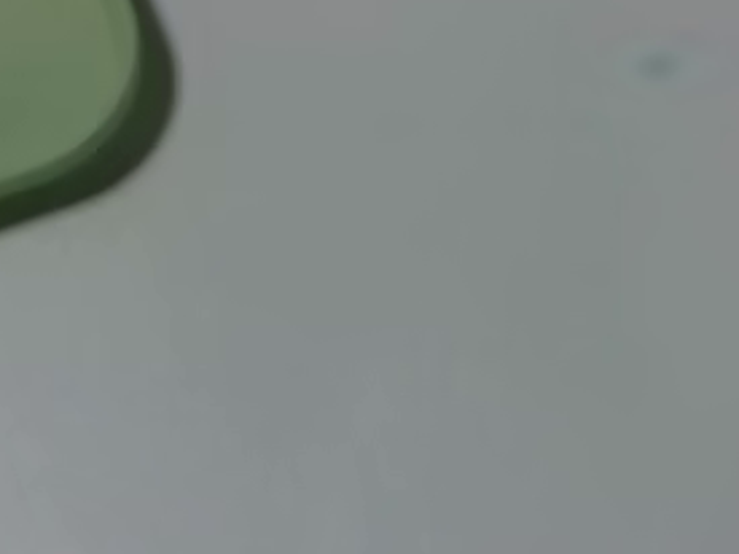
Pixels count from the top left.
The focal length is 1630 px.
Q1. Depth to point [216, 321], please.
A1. 36.6 centimetres

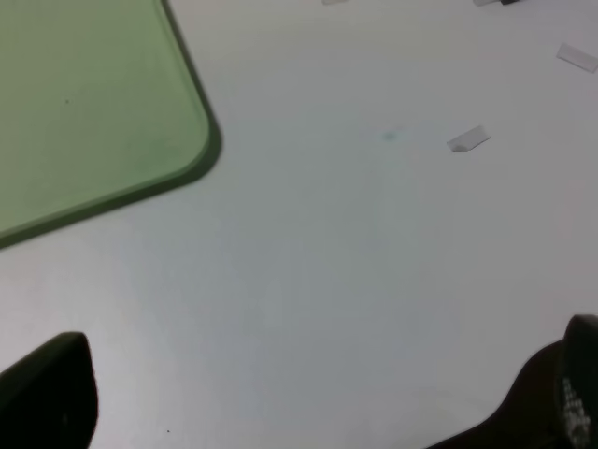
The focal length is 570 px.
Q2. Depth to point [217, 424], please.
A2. 32.0 centimetres

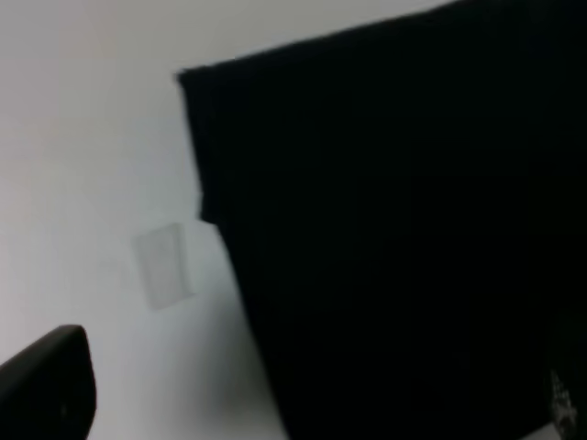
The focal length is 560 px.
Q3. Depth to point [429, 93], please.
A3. 22.8 centimetres

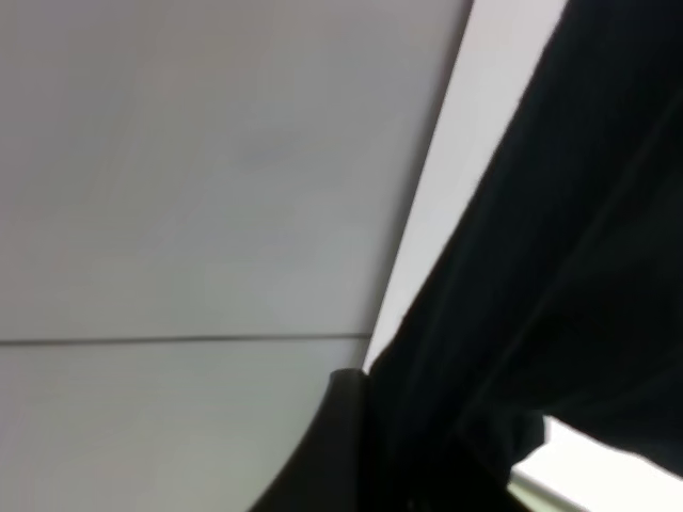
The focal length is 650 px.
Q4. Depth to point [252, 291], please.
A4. 57.1 centimetres

